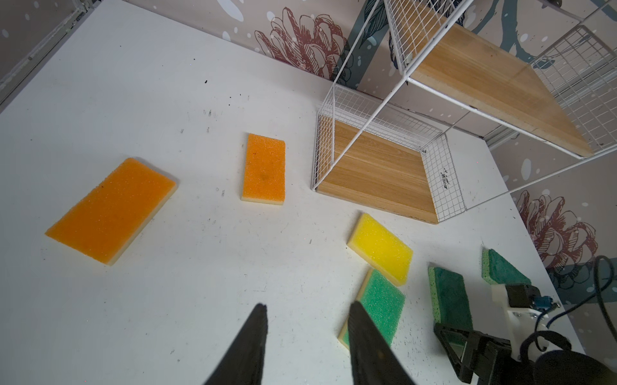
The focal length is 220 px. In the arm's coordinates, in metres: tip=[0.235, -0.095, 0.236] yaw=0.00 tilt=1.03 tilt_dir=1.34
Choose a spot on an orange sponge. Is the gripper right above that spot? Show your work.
Orange sponge: at (103, 222)
Spot straight below the gripper: (239, 319)
Offset right in the image ≈ -0.172 m
Offset up in the image ≈ 0.093 m
Image right, in the arm's axes = (cos(yaw), sin(yaw)) = (cos(0.00), sin(0.00)) = (1.000, 0.000)
Image up, in the arm's axes = (-sin(yaw), cos(yaw)) = (0.000, 1.000)
Move = offset right * image right + offset up * image up = -0.172 * (1.000, 0.000) + 0.093 * (0.000, 1.000) = (-0.172, 0.093) m
Target = tip + move = (0.235, -0.095) + (-0.172, 0.093) = (0.063, -0.002) m
Length of the move = sqrt((-0.172)^2 + 0.093^2) = 0.196 m
Lined up (within 0.02 m)? 0.196 >= 0.02, so no
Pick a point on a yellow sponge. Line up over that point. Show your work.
Yellow sponge: at (373, 242)
Spot straight below the gripper: (239, 319)
Offset right in the image ≈ 0.212 m
Offset up in the image ≈ 0.110 m
Image right, in the arm's axes = (cos(yaw), sin(yaw)) = (cos(0.00), sin(0.00)) = (1.000, 0.000)
Image up, in the arm's axes = (-sin(yaw), cos(yaw)) = (0.000, 1.000)
Move = offset right * image right + offset up * image up = 0.212 * (1.000, 0.000) + 0.110 * (0.000, 1.000) = (0.212, 0.110) m
Target = tip + move = (0.235, -0.095) + (0.212, 0.110) = (0.447, 0.015) m
Length of the move = sqrt(0.212^2 + 0.110^2) = 0.239 m
Lined up already (within 0.02 m)? 0.239 >= 0.02, so no
